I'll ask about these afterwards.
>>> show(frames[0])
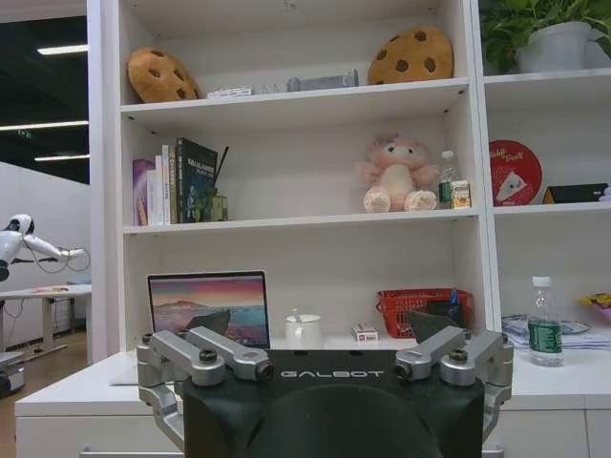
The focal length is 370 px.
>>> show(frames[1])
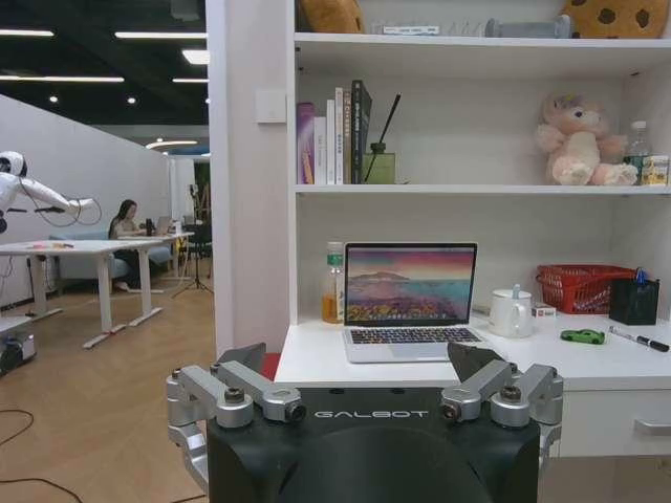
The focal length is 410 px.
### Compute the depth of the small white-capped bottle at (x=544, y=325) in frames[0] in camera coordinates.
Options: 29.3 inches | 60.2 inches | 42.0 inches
29.3 inches

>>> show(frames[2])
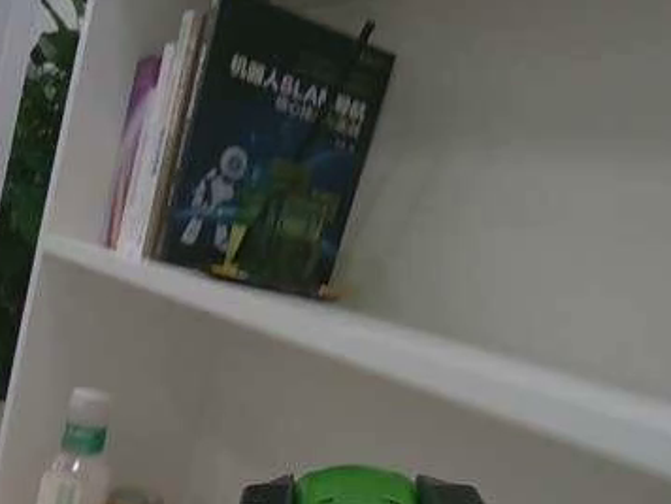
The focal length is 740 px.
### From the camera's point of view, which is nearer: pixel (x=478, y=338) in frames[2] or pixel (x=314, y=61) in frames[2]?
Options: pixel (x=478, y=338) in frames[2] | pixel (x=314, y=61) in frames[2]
pixel (x=478, y=338) in frames[2]

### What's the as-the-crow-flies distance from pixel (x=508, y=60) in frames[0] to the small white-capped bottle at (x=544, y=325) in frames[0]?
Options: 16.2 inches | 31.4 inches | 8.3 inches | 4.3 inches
31.4 inches

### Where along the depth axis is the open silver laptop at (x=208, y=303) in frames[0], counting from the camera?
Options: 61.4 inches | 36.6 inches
36.6 inches

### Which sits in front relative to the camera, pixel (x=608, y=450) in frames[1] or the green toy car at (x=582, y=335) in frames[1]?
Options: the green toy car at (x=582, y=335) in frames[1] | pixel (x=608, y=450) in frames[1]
pixel (x=608, y=450) in frames[1]

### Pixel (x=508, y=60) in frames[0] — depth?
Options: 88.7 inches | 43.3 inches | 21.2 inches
43.3 inches

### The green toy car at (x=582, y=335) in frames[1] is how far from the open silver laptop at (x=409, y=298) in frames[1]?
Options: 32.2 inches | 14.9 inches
14.9 inches

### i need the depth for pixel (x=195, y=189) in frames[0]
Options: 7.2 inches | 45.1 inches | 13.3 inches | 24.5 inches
45.1 inches

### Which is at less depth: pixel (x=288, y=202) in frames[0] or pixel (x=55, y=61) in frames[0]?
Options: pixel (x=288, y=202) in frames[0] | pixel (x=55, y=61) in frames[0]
pixel (x=288, y=202) in frames[0]

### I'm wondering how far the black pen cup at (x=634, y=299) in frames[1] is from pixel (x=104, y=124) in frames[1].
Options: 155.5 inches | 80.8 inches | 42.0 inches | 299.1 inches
299.1 inches

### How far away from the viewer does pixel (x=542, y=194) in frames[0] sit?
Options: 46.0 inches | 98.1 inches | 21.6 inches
46.0 inches

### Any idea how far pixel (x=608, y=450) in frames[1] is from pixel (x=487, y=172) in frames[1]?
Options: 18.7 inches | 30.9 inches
30.9 inches

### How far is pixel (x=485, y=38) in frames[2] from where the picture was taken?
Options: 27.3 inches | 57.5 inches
27.3 inches

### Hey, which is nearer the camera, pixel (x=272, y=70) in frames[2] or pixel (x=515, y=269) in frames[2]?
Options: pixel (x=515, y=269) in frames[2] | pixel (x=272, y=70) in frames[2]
pixel (x=515, y=269) in frames[2]

